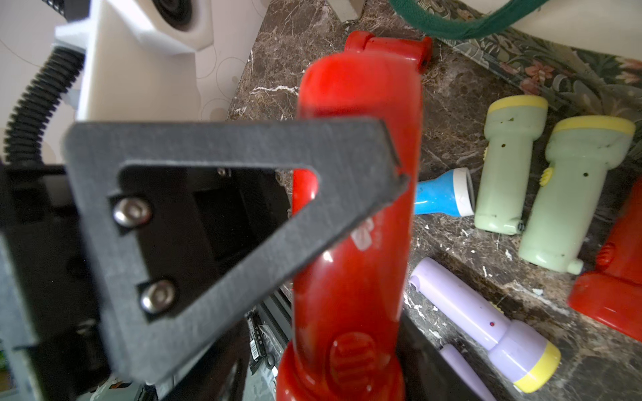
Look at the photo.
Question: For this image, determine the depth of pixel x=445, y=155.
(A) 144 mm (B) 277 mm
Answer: (B)

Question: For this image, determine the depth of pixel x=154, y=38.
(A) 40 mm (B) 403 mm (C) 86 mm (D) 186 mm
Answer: (C)

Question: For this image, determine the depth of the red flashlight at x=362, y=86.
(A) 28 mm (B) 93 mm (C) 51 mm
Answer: (C)

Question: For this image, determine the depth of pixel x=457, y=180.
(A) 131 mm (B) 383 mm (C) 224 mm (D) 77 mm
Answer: (C)

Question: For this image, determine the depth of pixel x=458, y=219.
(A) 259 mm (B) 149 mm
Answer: (A)

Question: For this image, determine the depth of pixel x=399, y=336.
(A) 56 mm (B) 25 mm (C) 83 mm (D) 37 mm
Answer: (C)

